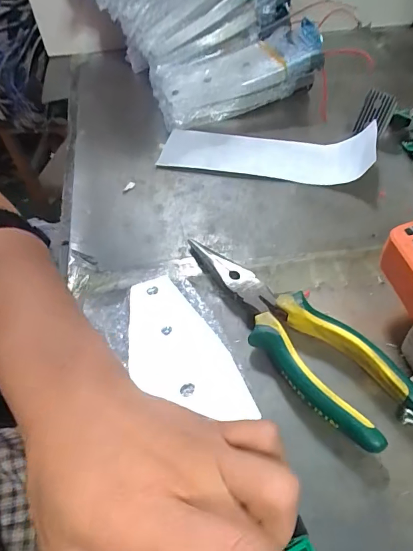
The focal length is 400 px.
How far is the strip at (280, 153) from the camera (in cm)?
39.6
